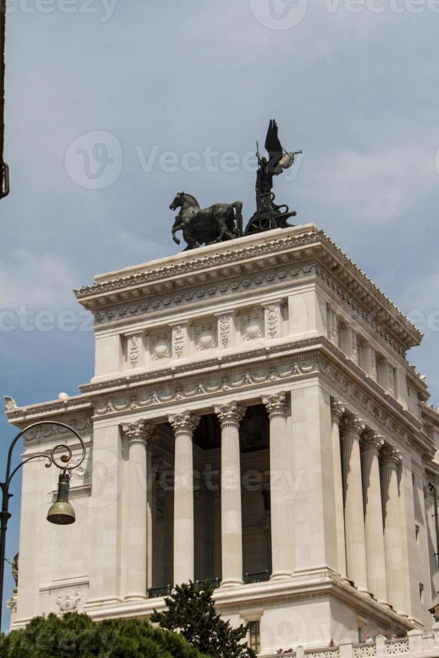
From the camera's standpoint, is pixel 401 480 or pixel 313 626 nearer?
pixel 313 626

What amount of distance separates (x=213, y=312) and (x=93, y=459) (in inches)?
361

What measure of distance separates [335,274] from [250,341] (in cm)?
546

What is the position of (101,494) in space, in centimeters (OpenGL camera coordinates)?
(-564, -792, -7138)

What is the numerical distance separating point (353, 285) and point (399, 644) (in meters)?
21.1

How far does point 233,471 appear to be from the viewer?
68.8m

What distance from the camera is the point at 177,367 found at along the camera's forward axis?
7125cm

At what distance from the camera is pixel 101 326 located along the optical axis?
75188mm

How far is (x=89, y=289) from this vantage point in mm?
75438

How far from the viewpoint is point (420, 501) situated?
7856 cm

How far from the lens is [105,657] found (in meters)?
47.3

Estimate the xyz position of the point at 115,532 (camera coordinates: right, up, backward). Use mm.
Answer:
(-4881, -9589, -70188)

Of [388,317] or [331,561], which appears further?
[388,317]

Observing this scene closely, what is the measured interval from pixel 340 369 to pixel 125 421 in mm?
10729

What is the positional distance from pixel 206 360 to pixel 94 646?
81.2 feet

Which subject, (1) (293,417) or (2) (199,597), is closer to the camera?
(2) (199,597)

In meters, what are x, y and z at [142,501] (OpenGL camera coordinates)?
(-3.63, -8.16, -70.44)

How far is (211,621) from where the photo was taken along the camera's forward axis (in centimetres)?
5706

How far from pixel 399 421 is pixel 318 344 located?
10.1 metres

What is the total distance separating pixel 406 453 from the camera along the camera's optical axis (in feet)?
253

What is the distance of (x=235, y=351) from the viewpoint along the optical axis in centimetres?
7056
